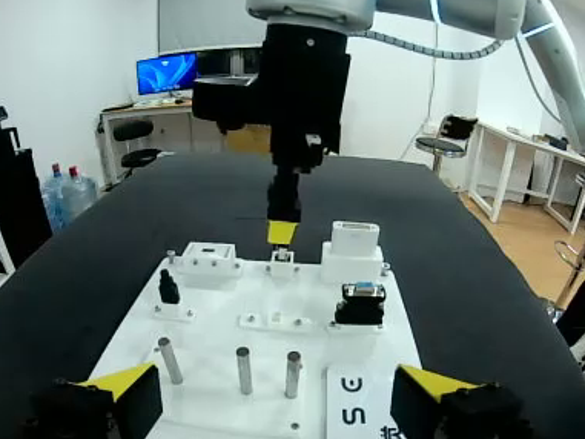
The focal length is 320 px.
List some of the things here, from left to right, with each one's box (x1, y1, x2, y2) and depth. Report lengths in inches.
black stool: [112, 120, 161, 177]; 81.1 in
computer monitor: [137, 52, 198, 95]; 102.7 in
metal peg: [158, 338, 183, 385]; 7.3 in
cardboard box: [226, 124, 270, 153]; 67.2 in
metal peg: [236, 347, 252, 394]; 7.1 in
metal peg: [286, 352, 302, 399]; 7.0 in
black stool: [415, 115, 478, 177]; 75.0 in

